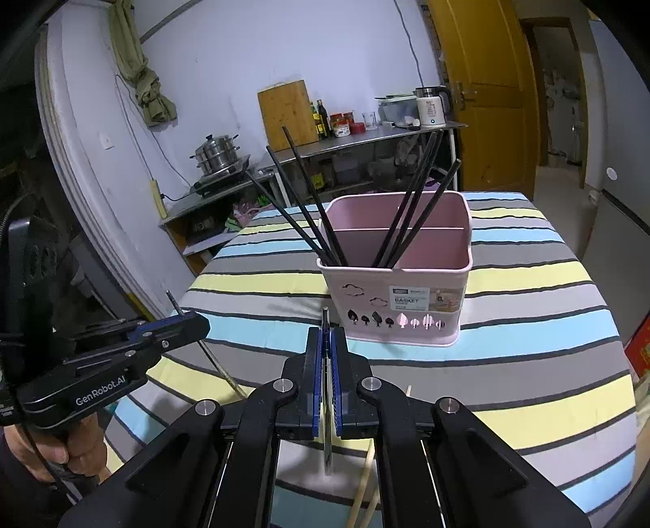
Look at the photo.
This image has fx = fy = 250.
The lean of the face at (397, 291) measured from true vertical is 1 deg.
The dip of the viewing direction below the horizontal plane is 36 deg.
